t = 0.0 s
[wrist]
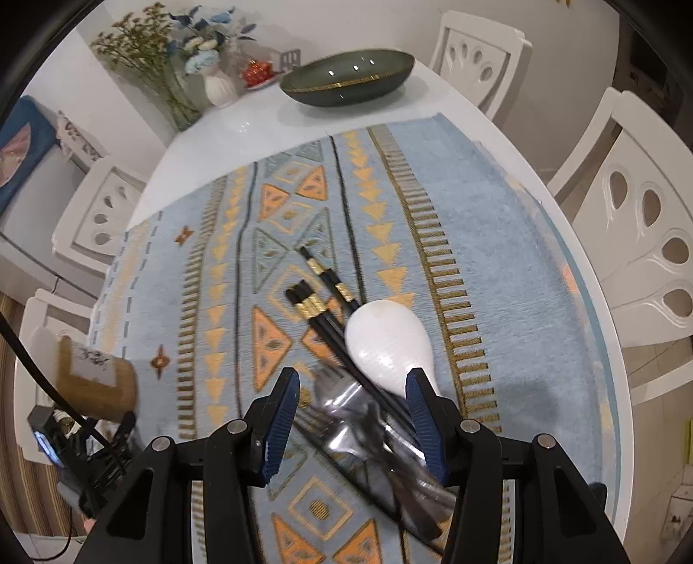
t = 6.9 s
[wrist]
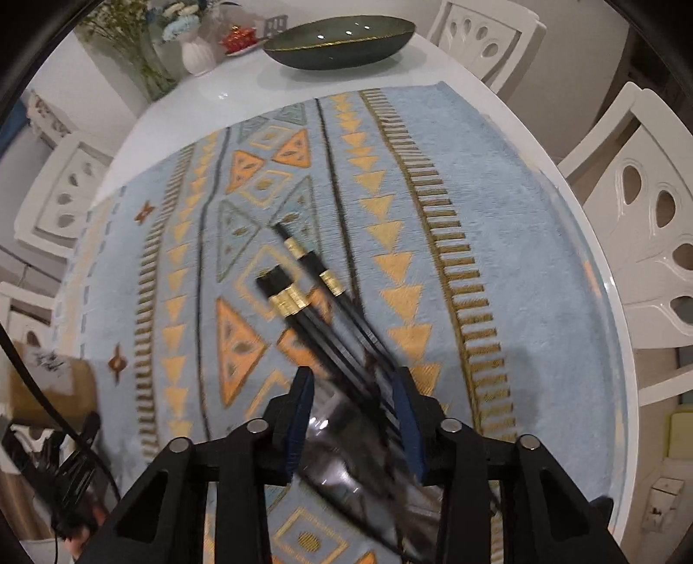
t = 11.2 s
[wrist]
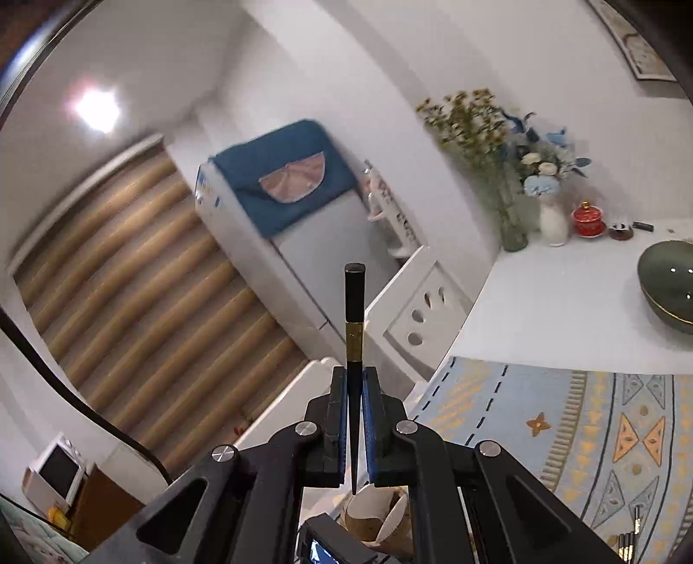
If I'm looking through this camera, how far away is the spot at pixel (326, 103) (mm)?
905

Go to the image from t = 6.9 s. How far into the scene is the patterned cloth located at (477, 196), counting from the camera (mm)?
191

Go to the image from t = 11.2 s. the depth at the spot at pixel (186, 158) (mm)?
1268

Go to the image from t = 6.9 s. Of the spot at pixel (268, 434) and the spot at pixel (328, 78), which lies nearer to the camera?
spot at pixel (268, 434)

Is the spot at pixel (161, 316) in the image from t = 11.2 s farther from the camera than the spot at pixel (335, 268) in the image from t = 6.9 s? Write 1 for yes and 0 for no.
1

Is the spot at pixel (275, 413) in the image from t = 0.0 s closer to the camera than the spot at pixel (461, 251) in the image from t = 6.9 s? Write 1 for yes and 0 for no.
1

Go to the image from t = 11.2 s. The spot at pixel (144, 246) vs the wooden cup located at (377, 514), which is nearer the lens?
wooden cup located at (377, 514)

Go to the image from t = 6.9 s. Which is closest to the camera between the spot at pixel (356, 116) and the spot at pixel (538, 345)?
spot at pixel (538, 345)

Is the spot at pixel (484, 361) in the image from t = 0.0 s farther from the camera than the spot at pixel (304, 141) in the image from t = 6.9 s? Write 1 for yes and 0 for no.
0

